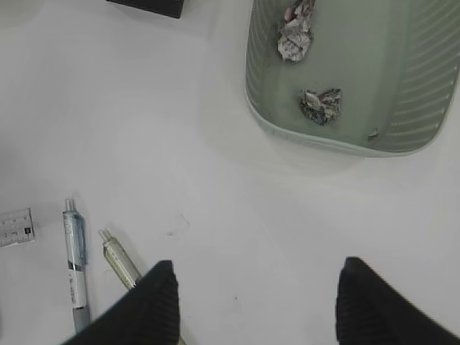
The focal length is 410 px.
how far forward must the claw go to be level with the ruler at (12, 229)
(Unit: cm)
22.5
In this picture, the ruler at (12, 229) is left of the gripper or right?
left
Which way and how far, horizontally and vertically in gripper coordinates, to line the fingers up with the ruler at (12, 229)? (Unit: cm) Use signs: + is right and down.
-21.3, 11.5
